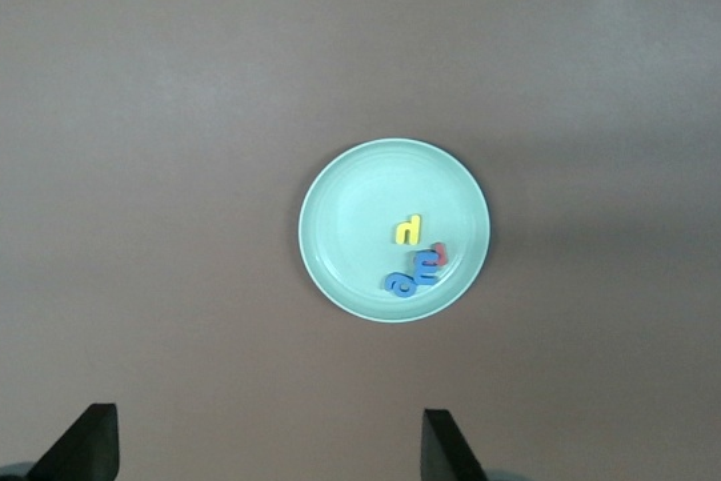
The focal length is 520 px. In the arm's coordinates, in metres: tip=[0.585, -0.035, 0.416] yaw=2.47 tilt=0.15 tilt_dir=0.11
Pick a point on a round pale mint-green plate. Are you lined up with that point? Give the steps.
Round pale mint-green plate: pixel (381, 183)
Where the gripper would land: (333, 223)
Error right in the picture ≈ 0.051 m
Error up in the picture ≈ 0.045 m
Picture right, in the arm's axes = (cos(yaw), sin(yaw)) = (cos(2.47), sin(2.47)) = (-0.783, 0.622)
Picture up, in the arm's axes = (-sin(yaw), cos(yaw)) = (-0.622, -0.783)
Move = error right * picture right + error up * picture up = 0.051 * (-0.783, 0.622) + 0.045 * (-0.622, -0.783) = (-0.068, -0.004) m
New position = tip + move = (0.585, -0.035) + (-0.068, -0.004) = (0.517, -0.039) m
Length of the move = sqrt((-0.068)^2 + (-0.004)^2) = 0.068 m
Lined up (within 0.02 m)? 0.068 >= 0.02, so no
